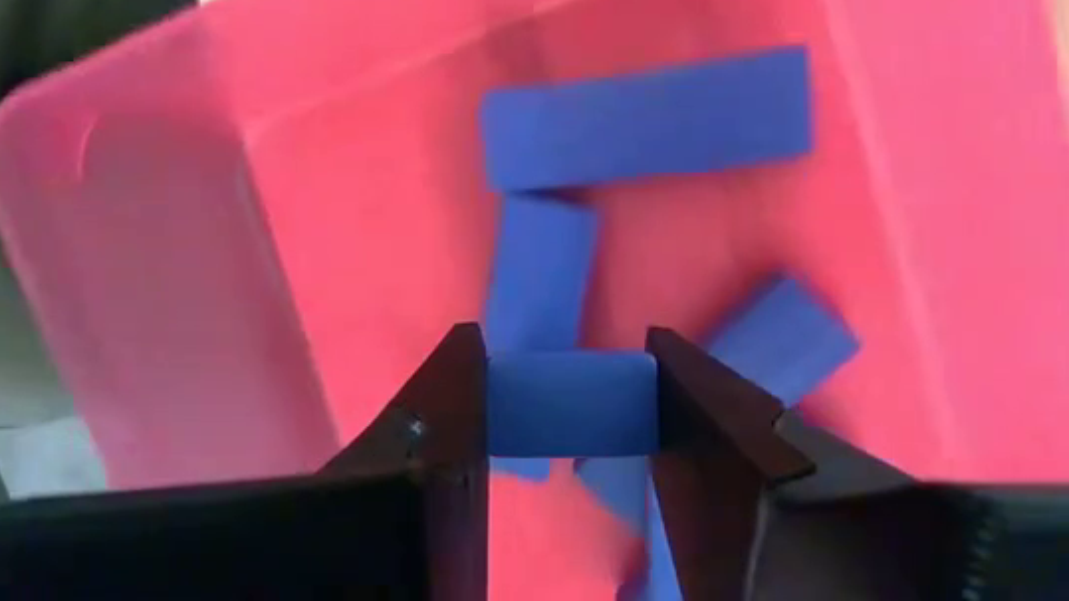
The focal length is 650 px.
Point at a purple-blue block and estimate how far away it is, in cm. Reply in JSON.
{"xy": [784, 342], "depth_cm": 15.1}
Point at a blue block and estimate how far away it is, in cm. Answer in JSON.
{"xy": [709, 116], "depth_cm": 13.6}
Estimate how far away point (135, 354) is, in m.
0.151
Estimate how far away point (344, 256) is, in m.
0.192
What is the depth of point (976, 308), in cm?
15.6
